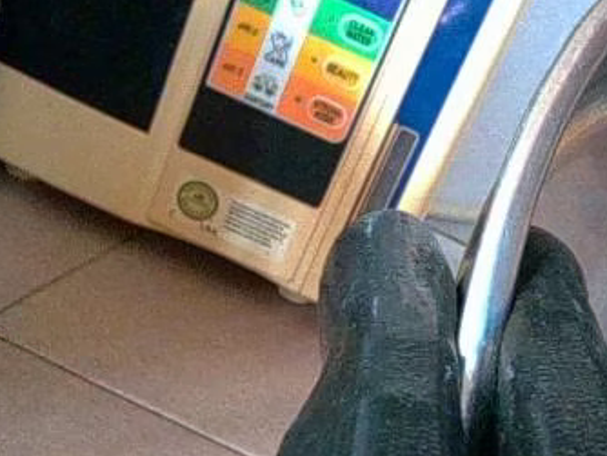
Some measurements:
Estimate, in the real 3D scene, the distance from pixel x=302, y=293 to pixel x=275, y=371. Answer in meters. Just the number.
0.043

Report the depth value at pixel x=213, y=335. Answer in meters. Just the number.
0.347

Which is closer: pixel x=157, y=246, pixel x=26, y=327?
pixel x=26, y=327

Which is nearer to the camera, would you say: pixel x=527, y=122 or pixel x=293, y=231?
pixel x=527, y=122

Pixel x=302, y=293 closer than 0.2 meters to the lens? Answer yes or no.
No.

Estimate the real-world distance between pixel x=527, y=122 and pixel x=213, y=335. Answer in meters. Just the number.
0.283

Tell me how far it is between pixel x=293, y=231 and pixel x=157, y=246. Answer in meters. Just the number.
0.088

